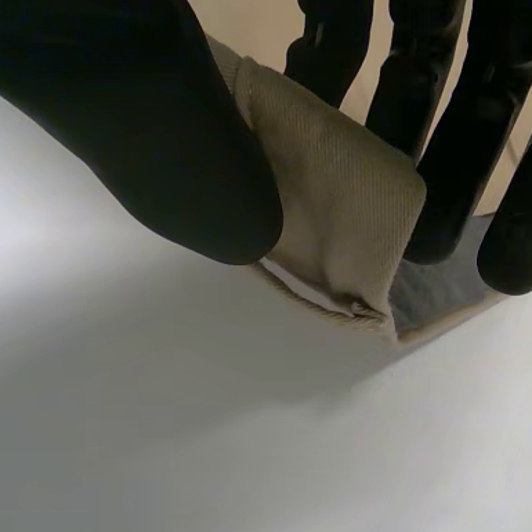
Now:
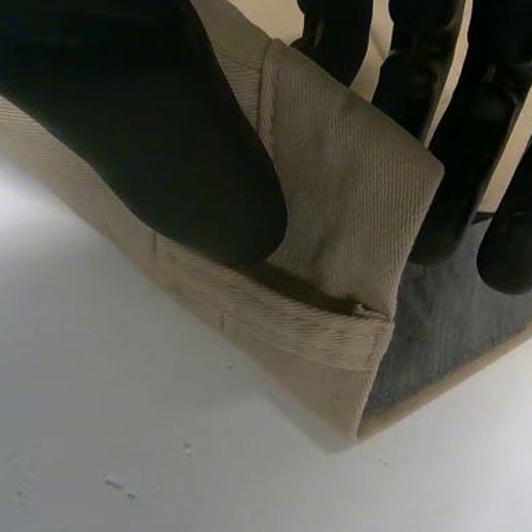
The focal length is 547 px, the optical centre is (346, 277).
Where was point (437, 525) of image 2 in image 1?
[339, 515]
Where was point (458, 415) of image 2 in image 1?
[363, 423]
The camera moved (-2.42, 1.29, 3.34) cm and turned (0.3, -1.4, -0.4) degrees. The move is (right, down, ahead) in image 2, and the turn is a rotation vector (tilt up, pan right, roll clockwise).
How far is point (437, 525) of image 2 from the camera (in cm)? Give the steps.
Match in image 1: (339, 515)
Lens distortion: small
Corrected for the turn = (339, 515) rotated by (-0.3, 1.4, 0.4) degrees = (351, 518)
Shift in x = 351 - 437 = -86 px
Pixels from centre = 351 - 346 = 5 px
Depth = (focal length * move right - pixels from centre * move ahead) / shift = (547 * (-2.42) - 5 * 3.34) / (-86) = (-1323.74 - 16.7) / (-86) = -1340.44 / (-86) = 15.6 cm
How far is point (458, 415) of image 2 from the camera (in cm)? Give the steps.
Match in image 1: (363, 423)
Lens distortion: small
Corrected for the turn = (363, 423) rotated by (-0.3, 1.4, 0.4) degrees = (375, 426)
Shift in x = 375 - 458 = -83 px
Pixels from centre = 375 - 346 = 29 px
Depth = (focal length * move right - pixels from centre * move ahead) / shift = (547 * (-2.42) - 29 * 3.34) / (-83) = (-1323.74 - 96.86) / (-83) = -1420.6 / (-83) = 17.1 cm
